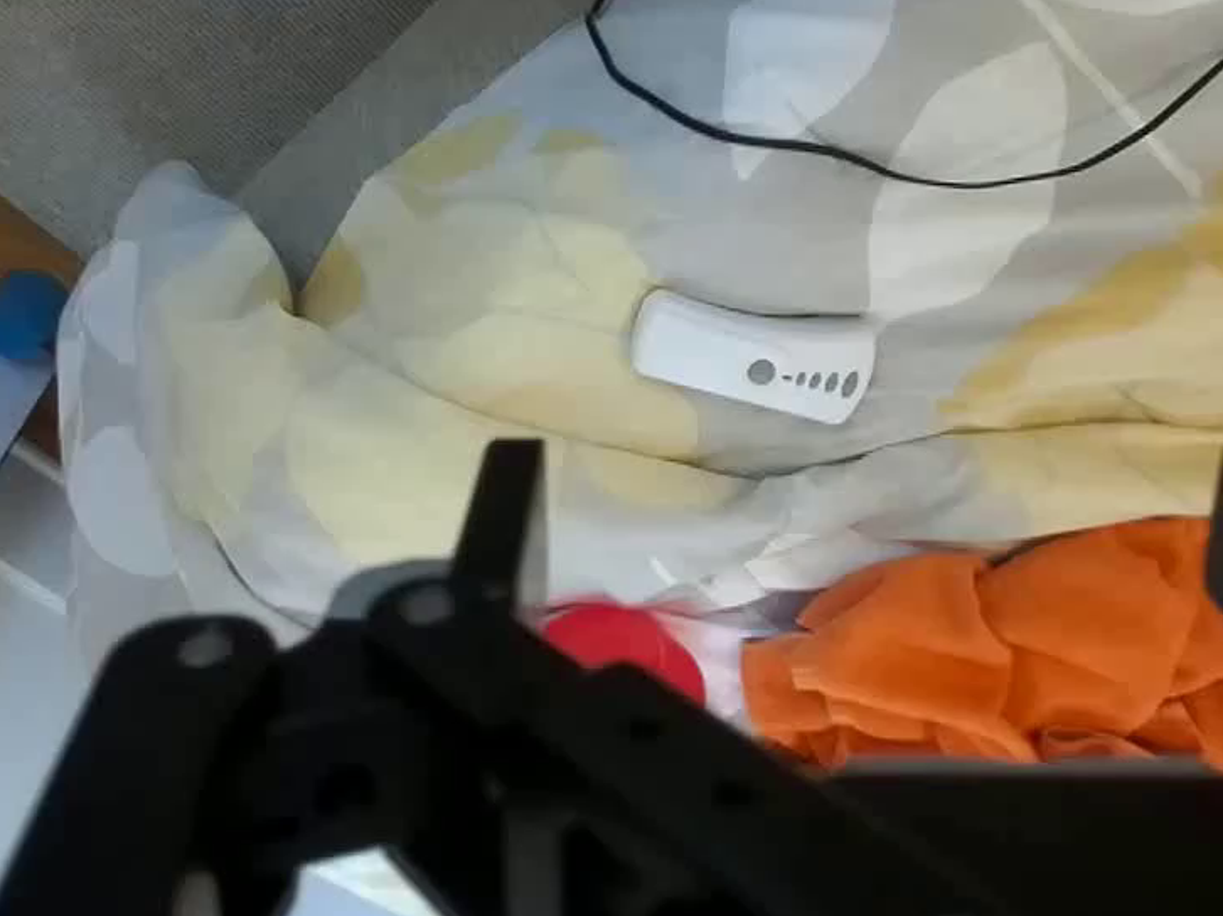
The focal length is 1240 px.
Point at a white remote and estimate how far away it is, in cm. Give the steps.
Position in the image: (790, 364)
Opposite edges: (630, 340), (871, 375)
Span in pixels = √((871 − 630)² + (375 − 340)²) = 244 px
True span ≈ 13.4 cm
Depth = focal length × true span ÷ span in pixels = 1240 × 13.4 ÷ 244 = 68.1 cm
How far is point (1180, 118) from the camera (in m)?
0.62
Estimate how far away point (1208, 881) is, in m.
0.08
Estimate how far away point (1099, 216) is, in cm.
63.5
